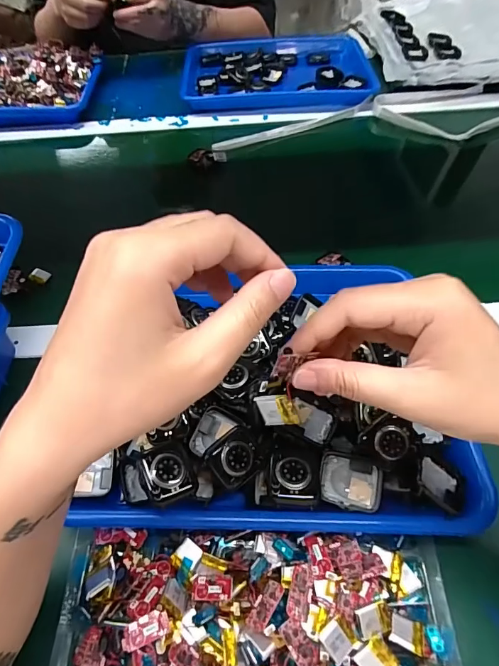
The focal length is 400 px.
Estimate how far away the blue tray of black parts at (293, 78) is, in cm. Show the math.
Edges: (180, 84), (376, 73)
True span ≈ 35.3 cm
Span in the image = √((376 - 180)² + (84 - 73)²) = 196 px
Distance = focal length × true span / span in the image = 400 × 35.3 / 196 = 72.0 cm
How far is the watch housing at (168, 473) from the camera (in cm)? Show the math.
Edges: (162, 446), (176, 500)
True span ≈ 4.0 cm
Span in the image = √((176 - 162)² + (500 - 446)²) = 56 px
Distance = focal length × true span / span in the image = 400 × 4.0 / 56 = 28.6 cm
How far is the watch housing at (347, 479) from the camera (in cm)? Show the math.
Edges: (320, 482), (382, 482)
True span ≈ 4.5 cm
Span in the image = 382 - 320 = 62 px
Distance = focal length × true span / span in the image = 400 × 4.5 / 62 = 29.0 cm
